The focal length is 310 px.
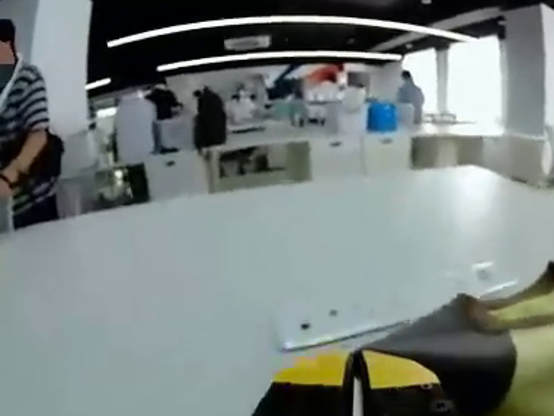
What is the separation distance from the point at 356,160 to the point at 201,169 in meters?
1.096

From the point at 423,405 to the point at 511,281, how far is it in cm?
32.6

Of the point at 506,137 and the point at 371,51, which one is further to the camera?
the point at 371,51

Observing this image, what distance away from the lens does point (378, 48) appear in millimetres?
5330

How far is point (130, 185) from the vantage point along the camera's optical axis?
2523mm

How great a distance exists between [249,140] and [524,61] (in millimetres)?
3663

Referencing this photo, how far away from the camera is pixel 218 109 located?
2.044 meters

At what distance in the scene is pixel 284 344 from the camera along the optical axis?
264mm

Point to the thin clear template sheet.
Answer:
(340, 322)

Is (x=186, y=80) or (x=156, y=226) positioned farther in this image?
(x=186, y=80)

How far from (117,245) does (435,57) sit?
6.157 m

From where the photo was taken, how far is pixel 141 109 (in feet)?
6.388

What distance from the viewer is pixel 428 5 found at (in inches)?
142.35

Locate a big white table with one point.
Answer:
(92,316)

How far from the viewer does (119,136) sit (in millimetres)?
1934

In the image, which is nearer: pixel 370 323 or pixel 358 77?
pixel 370 323

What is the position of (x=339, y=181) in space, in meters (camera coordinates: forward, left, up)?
(0.813, -0.166, 0.073)

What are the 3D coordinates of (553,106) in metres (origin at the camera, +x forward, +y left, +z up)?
(2.552, -3.339, 1.376)

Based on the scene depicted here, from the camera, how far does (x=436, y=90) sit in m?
4.909
